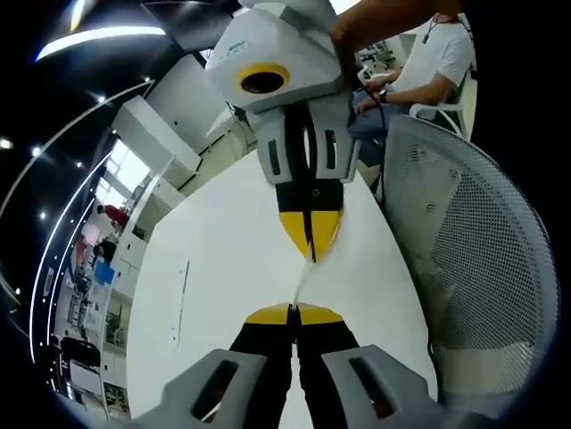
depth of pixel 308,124 5.8 inches
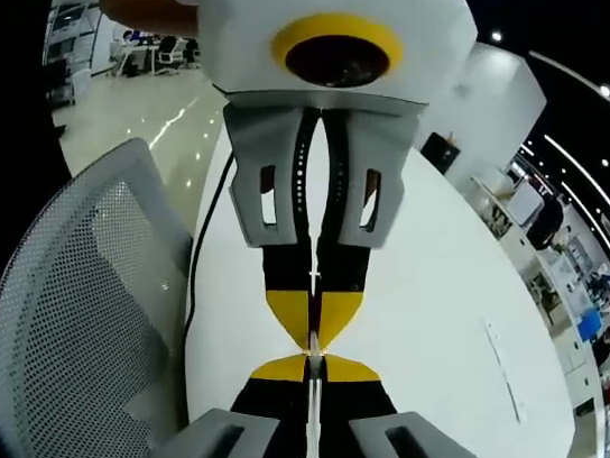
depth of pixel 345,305 5.2 inches
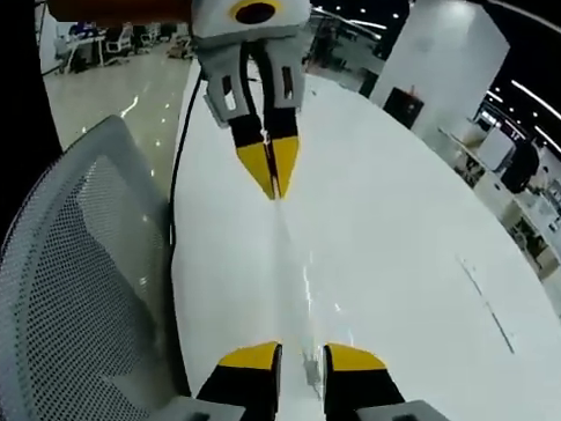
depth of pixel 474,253 19.7 inches
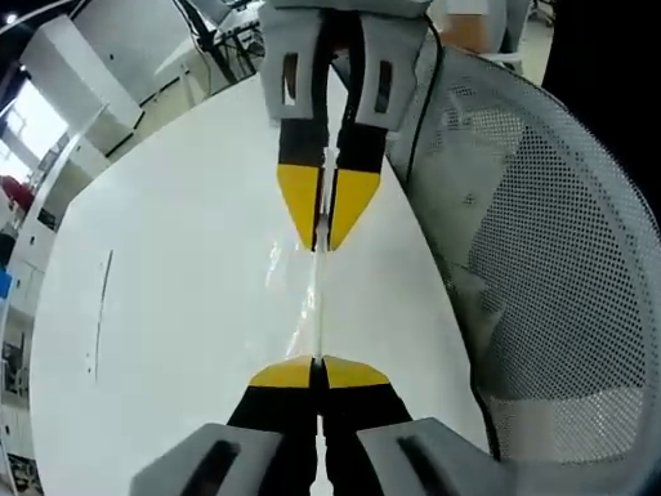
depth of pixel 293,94 4.7 inches
